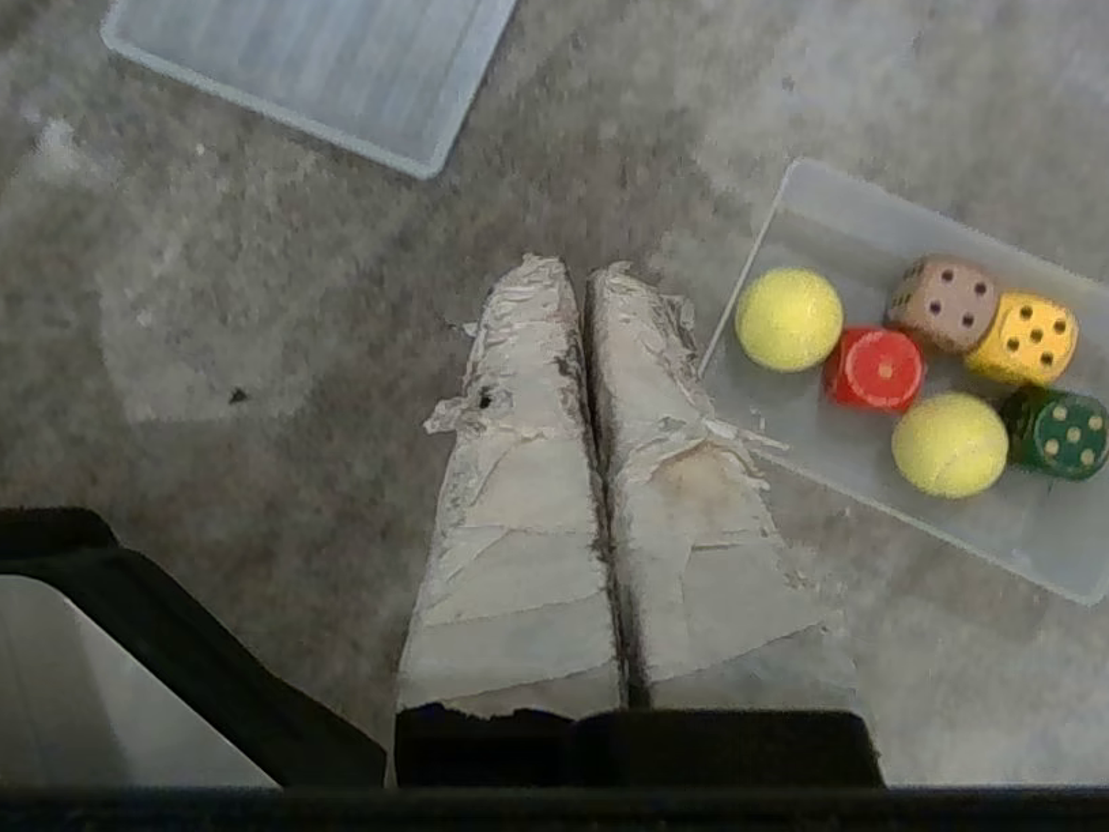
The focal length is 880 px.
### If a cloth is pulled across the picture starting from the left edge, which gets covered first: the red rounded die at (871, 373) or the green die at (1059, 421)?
the red rounded die

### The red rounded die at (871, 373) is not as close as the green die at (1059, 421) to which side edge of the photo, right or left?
right

